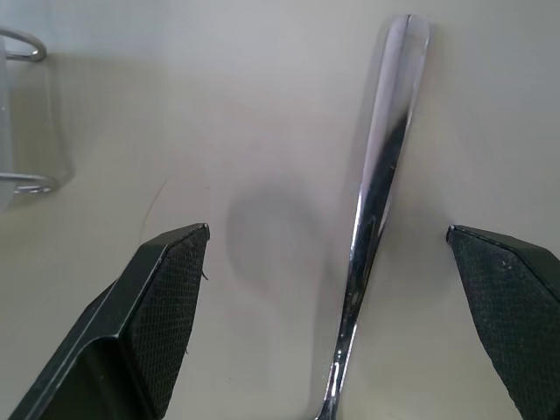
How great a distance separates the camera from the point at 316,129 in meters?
0.106

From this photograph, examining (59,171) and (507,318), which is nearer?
(507,318)

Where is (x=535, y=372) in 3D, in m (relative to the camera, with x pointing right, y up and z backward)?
(0.050, -0.032, -0.066)

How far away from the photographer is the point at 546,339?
0.064 metres

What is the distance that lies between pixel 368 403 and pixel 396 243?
0.050 metres

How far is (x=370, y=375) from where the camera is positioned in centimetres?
10.5

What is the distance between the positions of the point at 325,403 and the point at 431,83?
0.101m

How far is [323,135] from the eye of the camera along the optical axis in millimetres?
106

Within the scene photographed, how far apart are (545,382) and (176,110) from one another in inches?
4.64

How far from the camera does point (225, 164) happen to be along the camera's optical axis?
4.45 inches

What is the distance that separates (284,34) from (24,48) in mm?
97

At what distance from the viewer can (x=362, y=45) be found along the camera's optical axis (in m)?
0.101

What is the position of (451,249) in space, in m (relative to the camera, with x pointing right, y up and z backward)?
(0.051, -0.012, -0.100)

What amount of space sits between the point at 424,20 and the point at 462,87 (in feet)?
0.071

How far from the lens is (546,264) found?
69mm

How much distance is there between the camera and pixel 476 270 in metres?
0.086

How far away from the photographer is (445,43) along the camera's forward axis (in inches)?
3.74

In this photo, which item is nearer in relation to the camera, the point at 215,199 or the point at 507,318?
the point at 507,318

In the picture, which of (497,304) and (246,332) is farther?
(246,332)

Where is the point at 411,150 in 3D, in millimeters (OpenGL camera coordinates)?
(39, 17, -99)

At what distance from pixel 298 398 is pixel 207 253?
0.055 meters
